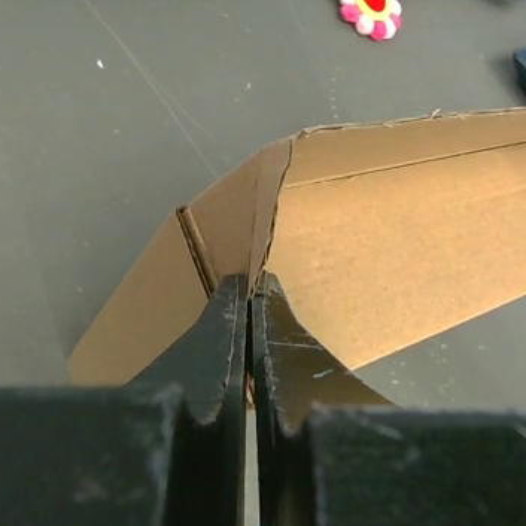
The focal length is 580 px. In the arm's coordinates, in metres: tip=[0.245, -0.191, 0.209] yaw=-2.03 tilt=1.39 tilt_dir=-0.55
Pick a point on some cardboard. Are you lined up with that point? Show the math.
Cardboard: at (397, 228)
Going straight down, the gripper lands at: (251, 289)
Gap right in the image ≈ 0.062 m
Gap up in the image ≈ 0.037 m
Image right, in the arm's axes = (cos(yaw), sin(yaw)) = (cos(-2.03), sin(-2.03)) = (-0.443, -0.896)
Image up, in the arm's axes = (-sin(yaw), cos(yaw)) = (0.896, -0.443)
Move = gap right · image right + gap up · image up = 0.062 · (-0.443, -0.896) + 0.037 · (0.896, -0.443) = (0.006, -0.072) m
Goal = tip + move = (0.245, -0.191) + (0.006, -0.072) = (0.251, -0.263) m
Length of the move = √(0.006² + (-0.072)²) = 0.072 m
Lined up (within 0.02 m)? 0.072 ≥ 0.02, so no
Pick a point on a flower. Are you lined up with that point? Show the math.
Flower: at (370, 8)
Going straight down, the gripper lands at: (251, 289)
Gap right in the image ≈ 0.202 m
Gap up in the image ≈ 0.364 m
Image right, in the arm's axes = (cos(yaw), sin(yaw)) = (cos(-2.03), sin(-2.03)) = (-0.443, -0.896)
Image up, in the arm's axes = (-sin(yaw), cos(yaw)) = (0.896, -0.443)
Move = gap right · image right + gap up · image up = 0.202 · (-0.443, -0.896) + 0.364 · (0.896, -0.443) = (0.237, -0.342) m
Goal = tip + move = (0.245, -0.191) + (0.237, -0.342) = (0.482, -0.533) m
Length of the move = √(0.237² + (-0.342)²) = 0.416 m
Lined up (within 0.02 m)? 0.416 ≥ 0.02, so no
